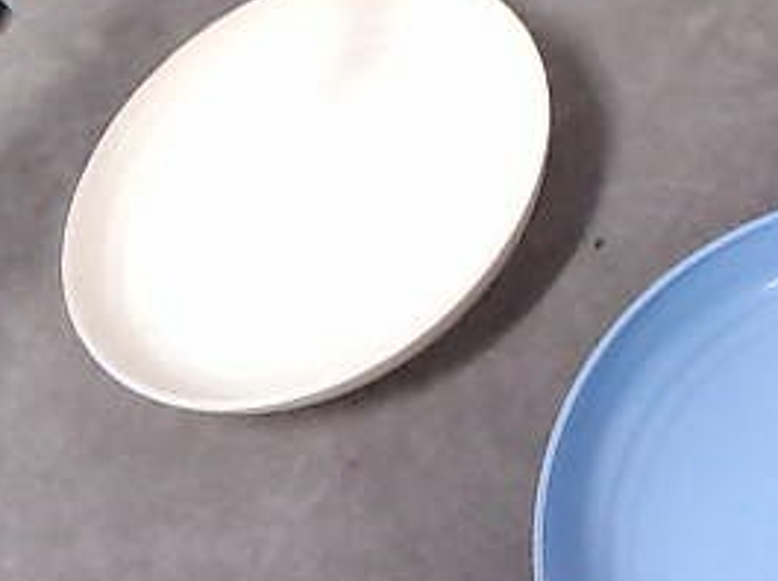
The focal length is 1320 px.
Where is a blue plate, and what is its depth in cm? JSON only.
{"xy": [753, 459], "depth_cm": 36.8}
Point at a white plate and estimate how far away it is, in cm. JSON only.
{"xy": [315, 189], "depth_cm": 50.3}
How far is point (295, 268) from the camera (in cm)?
48.0
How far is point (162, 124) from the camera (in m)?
0.544
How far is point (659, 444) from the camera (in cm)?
38.1
